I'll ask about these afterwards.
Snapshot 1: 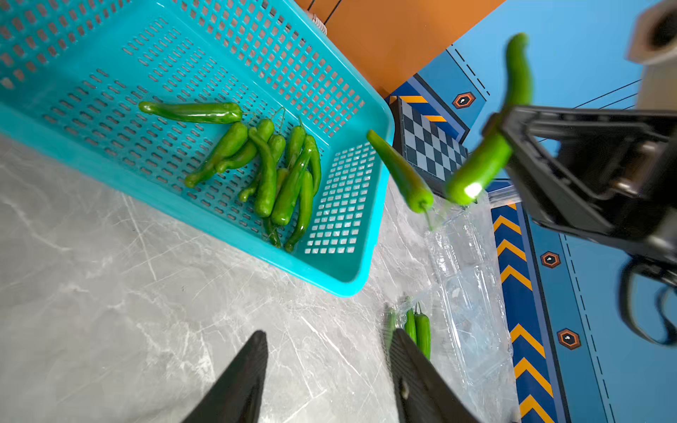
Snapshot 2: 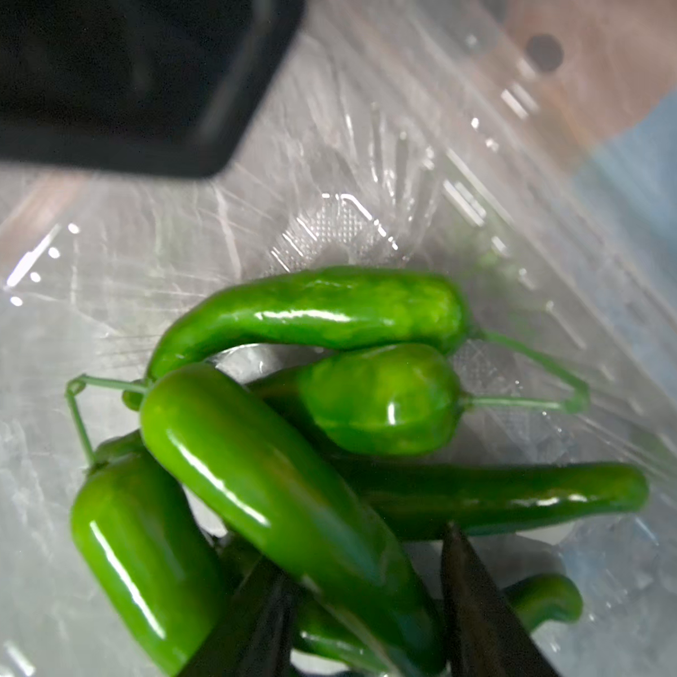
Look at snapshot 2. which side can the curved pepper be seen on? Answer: left
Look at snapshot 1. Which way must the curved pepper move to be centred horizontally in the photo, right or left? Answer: right
